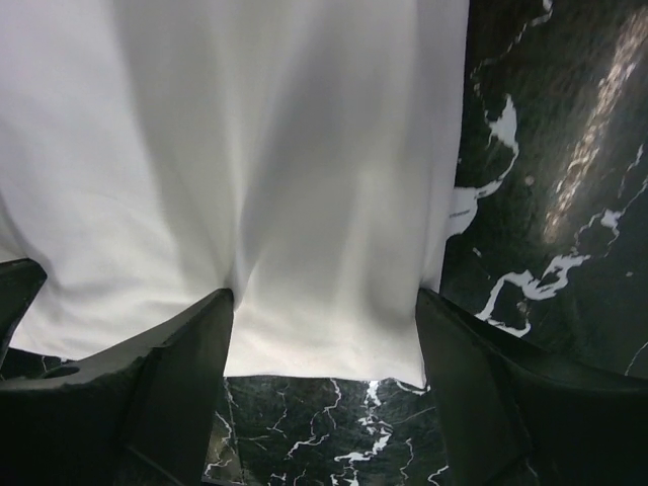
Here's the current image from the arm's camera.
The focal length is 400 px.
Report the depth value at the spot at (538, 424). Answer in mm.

Around 64 millimetres.

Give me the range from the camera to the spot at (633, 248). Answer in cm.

The depth is 12 centimetres.

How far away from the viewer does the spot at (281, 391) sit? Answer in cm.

Close to 21 centimetres.

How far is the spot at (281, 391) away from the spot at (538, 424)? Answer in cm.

16 centimetres or so.

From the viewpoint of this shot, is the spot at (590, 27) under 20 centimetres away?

yes

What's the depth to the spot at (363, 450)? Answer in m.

Maybe 0.23 metres.

